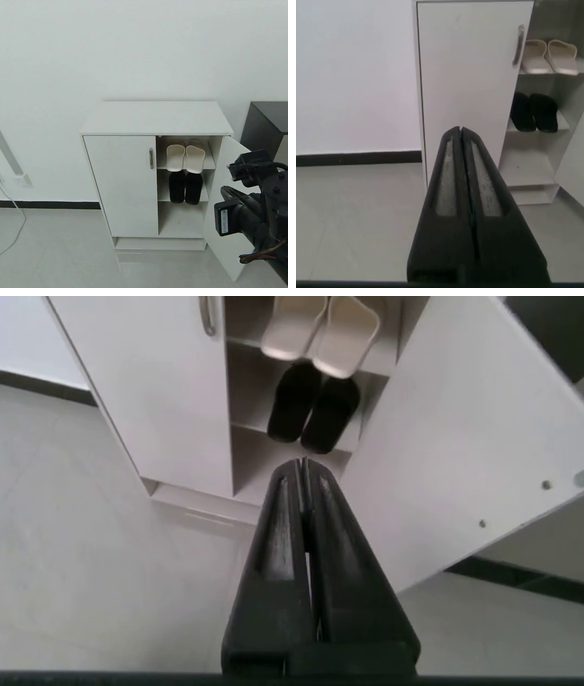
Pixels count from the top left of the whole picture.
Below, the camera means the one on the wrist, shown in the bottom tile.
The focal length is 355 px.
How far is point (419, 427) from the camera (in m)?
0.50
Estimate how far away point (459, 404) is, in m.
0.41
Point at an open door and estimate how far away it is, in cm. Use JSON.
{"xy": [473, 458], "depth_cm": 40.9}
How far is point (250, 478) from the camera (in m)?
1.01
